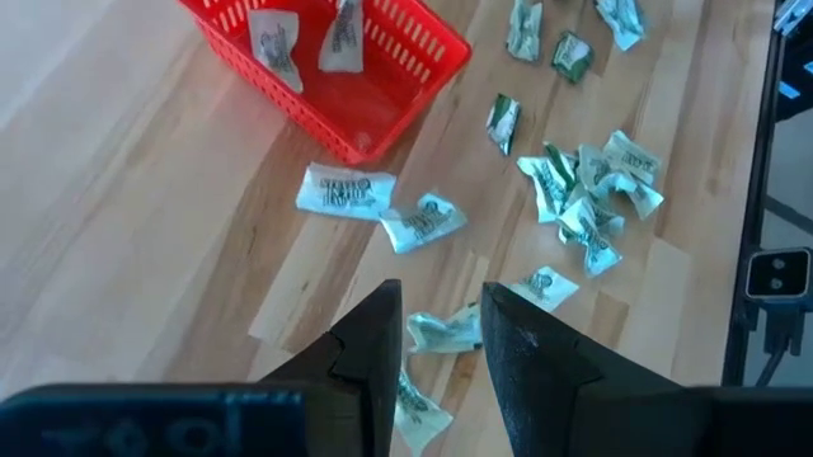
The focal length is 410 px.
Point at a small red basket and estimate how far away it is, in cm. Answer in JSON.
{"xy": [353, 108], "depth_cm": 30.0}
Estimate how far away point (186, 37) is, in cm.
27.9
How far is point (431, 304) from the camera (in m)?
0.28
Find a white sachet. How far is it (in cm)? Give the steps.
Pixel: (343, 192)
Edge pixels: (302, 186), (390, 198)
Span in pixels = sqrt((390 - 302)**2 + (198 - 186)**2) = 89 px
Real span ~ 6.0 cm
Distance = focal length * real span / span in pixels = 410 * 6.0 / 89 = 27.6 cm
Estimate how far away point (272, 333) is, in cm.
25.4
